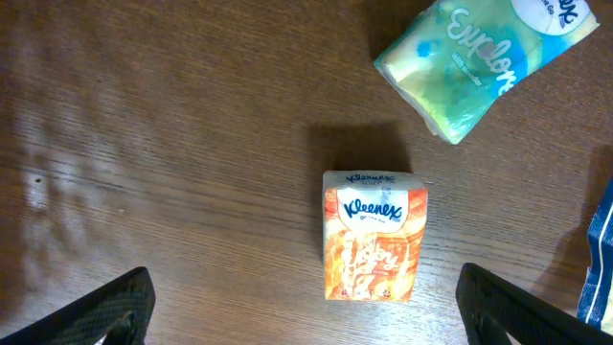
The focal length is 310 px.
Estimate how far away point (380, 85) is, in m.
0.162
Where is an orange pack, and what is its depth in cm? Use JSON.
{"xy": [375, 200], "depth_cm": 15.4}
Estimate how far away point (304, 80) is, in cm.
16.2
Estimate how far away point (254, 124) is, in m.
0.172
